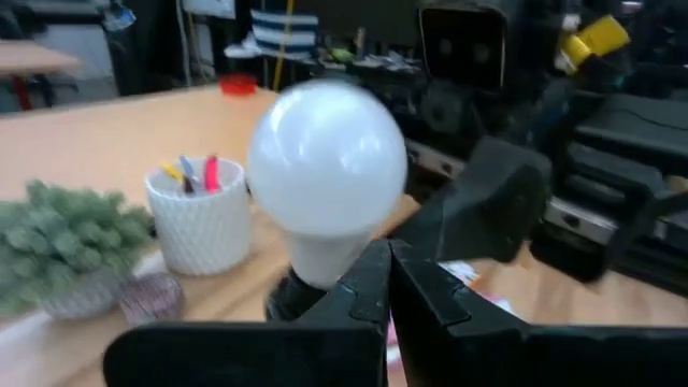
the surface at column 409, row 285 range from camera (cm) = 8
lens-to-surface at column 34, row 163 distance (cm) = 70
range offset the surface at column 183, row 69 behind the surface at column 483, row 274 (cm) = 324
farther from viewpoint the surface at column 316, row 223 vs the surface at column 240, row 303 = surface at column 240, row 303
